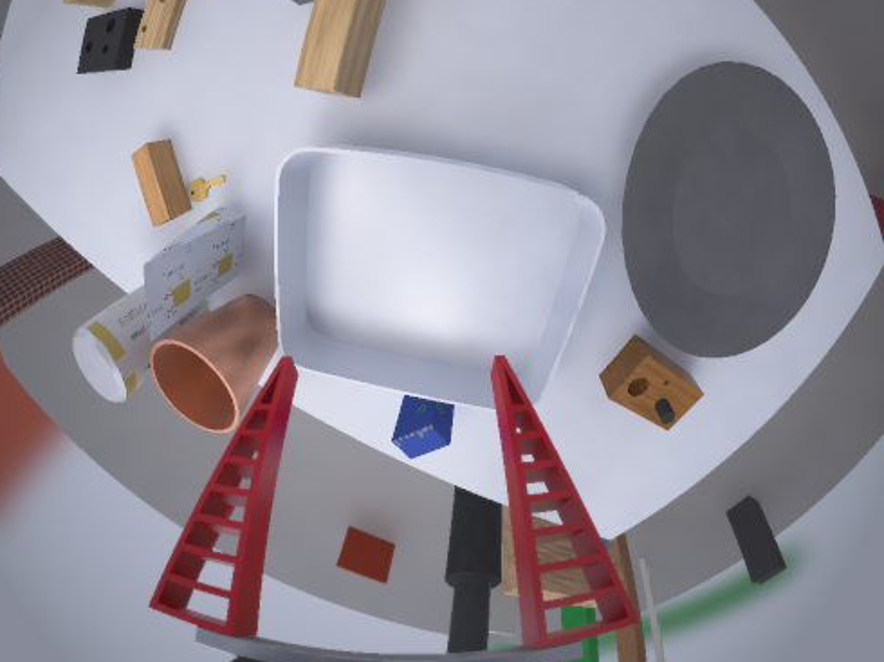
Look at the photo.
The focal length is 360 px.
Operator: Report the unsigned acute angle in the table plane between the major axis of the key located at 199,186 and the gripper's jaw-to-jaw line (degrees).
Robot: About 12°
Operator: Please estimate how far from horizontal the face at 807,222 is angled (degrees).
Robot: About 22°
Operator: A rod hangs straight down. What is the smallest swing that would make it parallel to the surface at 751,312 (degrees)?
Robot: About 68°
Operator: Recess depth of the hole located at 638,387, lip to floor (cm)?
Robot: About 1.4 centimetres
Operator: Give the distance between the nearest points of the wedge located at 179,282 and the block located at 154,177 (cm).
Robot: About 2.9 centimetres
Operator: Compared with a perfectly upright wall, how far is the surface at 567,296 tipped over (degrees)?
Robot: About 1°
